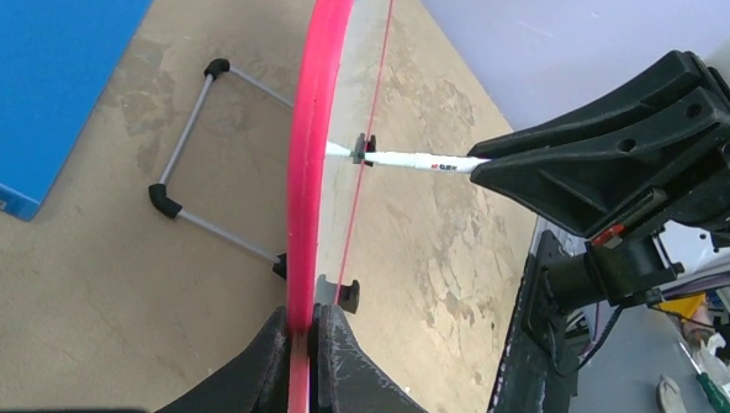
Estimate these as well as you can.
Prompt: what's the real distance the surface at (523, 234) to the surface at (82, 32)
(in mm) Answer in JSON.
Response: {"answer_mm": 568}

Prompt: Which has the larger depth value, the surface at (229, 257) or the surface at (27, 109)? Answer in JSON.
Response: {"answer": "surface at (229, 257)"}

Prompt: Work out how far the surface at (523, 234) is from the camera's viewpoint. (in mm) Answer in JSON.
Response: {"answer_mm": 716}

